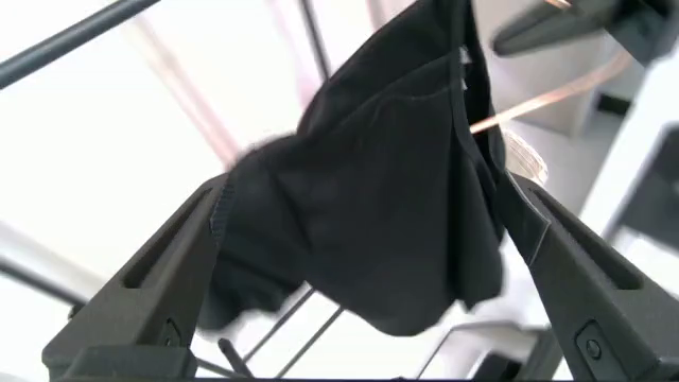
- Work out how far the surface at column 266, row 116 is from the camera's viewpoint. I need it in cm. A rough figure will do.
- Around 129 cm.
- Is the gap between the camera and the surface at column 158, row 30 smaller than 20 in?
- No.
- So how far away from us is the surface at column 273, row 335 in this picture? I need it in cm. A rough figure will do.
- Around 129 cm.
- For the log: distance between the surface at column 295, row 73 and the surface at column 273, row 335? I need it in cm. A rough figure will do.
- Around 98 cm.
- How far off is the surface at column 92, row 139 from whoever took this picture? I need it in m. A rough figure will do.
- Around 0.93 m.
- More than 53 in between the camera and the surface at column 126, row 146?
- No.
